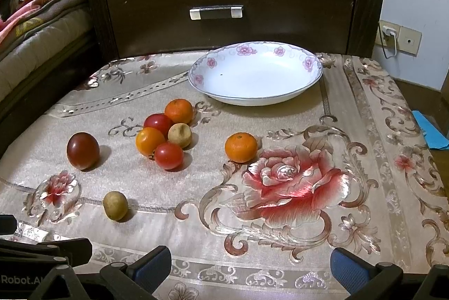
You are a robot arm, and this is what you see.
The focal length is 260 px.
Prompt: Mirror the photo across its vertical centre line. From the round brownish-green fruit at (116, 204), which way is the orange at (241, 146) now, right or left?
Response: left

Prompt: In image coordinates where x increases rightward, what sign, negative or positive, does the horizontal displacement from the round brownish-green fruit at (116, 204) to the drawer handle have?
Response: positive

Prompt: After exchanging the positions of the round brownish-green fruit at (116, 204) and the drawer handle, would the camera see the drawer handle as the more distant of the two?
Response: no

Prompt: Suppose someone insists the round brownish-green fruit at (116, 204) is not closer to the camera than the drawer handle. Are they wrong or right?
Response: wrong

